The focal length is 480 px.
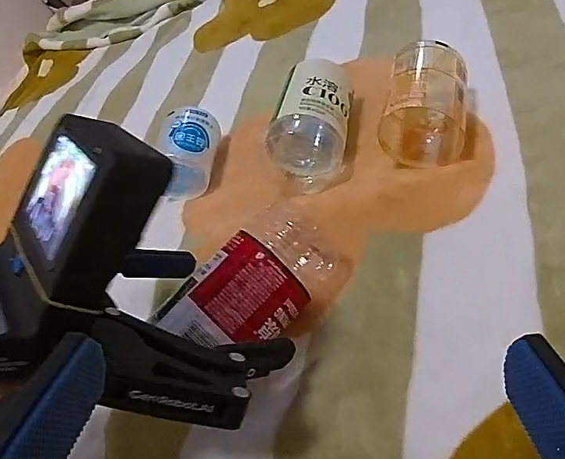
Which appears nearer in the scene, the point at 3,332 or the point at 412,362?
the point at 3,332

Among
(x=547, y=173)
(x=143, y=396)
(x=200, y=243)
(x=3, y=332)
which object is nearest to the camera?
(x=3, y=332)

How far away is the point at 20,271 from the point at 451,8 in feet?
1.500

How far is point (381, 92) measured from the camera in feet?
1.346

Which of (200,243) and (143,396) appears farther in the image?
(200,243)

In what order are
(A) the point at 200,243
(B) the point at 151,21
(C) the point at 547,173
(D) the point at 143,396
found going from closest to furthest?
1. (D) the point at 143,396
2. (C) the point at 547,173
3. (A) the point at 200,243
4. (B) the point at 151,21

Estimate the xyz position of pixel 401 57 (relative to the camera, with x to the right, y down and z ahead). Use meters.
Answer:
(0.089, -0.128, 0.334)

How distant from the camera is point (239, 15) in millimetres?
678

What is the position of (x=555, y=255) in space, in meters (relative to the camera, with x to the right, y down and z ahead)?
(0.147, 0.016, 0.229)

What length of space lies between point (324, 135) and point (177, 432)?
23.4 centimetres

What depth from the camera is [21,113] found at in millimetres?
773

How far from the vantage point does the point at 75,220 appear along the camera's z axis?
15.8 centimetres

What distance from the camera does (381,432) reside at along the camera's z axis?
21.9 cm

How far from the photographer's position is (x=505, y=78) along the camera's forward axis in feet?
1.129

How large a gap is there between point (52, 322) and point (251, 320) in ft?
0.433

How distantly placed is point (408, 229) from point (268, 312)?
0.104 meters

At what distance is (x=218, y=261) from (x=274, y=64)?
13.00 inches

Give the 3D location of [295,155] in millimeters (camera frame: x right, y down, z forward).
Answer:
(10, -57, 367)

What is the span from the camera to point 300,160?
36.8 cm

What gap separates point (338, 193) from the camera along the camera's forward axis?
35.4 cm

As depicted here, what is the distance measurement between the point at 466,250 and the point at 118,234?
0.632 ft

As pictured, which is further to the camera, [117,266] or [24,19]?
[24,19]

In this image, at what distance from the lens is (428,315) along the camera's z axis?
25.0cm
